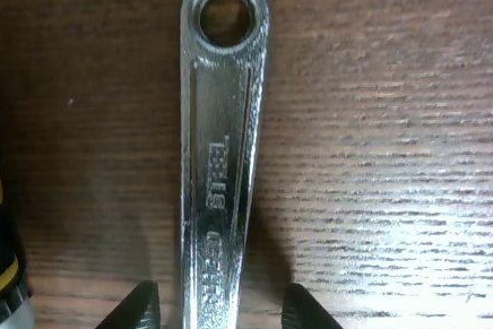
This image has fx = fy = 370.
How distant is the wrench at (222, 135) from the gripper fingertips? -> 44 mm
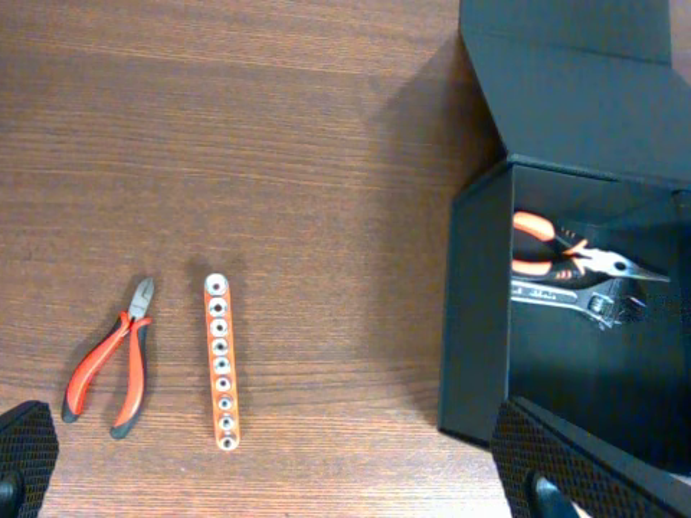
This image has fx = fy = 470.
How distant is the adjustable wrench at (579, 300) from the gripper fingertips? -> 355 mm
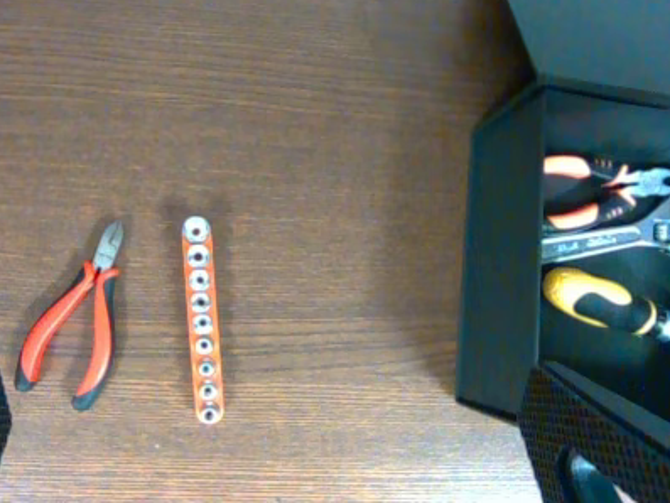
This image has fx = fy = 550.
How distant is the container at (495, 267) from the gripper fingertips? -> 264 mm
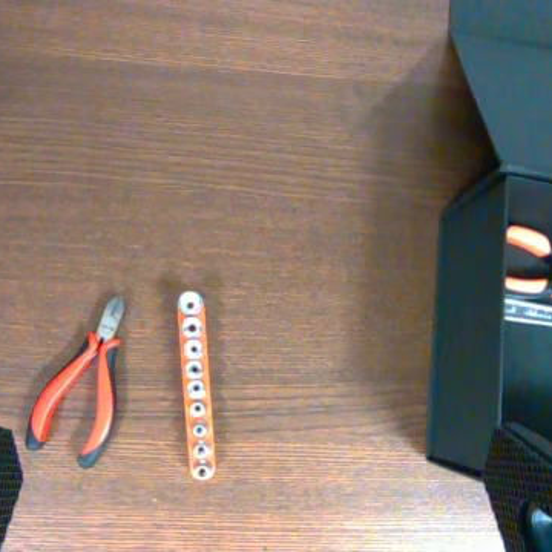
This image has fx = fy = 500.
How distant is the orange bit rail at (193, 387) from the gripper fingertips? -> 234 mm
